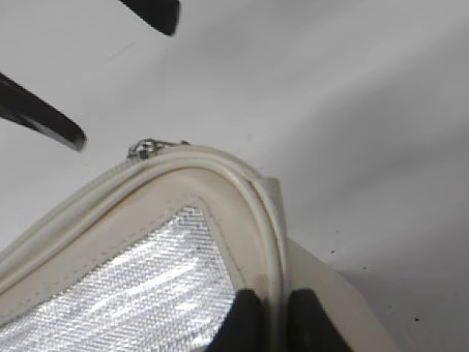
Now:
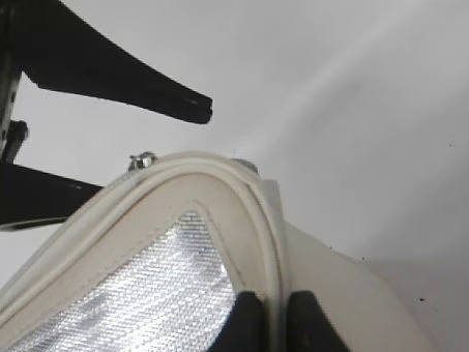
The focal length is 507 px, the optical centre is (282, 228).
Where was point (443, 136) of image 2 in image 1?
[456, 154]
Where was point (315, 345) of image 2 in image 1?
on the gripper
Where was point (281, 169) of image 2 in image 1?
[287, 156]
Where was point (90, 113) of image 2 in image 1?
[96, 63]
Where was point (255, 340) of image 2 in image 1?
on the gripper
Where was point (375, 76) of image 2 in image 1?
[397, 82]
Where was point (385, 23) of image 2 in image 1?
[416, 32]
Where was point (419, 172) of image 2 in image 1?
[426, 185]
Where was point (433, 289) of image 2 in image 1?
[421, 301]
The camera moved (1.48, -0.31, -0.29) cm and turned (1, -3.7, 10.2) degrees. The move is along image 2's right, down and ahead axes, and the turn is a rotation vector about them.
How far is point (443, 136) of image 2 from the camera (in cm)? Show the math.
Same point in image 1: (456, 154)
Lens distortion: small
With the camera's turn undone = (456, 154) rotated by (-1, 3.7, -10.2) degrees = (477, 128)
Disparity in x = 477 - 443 = 34 px
Pixels from centre = 477 - 282 = 195 px
Depth = (focal length × move right - pixels from centre × move ahead) / disparity = (507 × 1.48 - 195 × (-0.29)) / 34 = (750.36 - (-56.55)) / 34 = 806.91 / 34 = 23.7 cm
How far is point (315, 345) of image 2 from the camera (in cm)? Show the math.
Same point in image 1: it moves with the camera, so can't triangulate
Depth by eye ≈ 9.2 cm
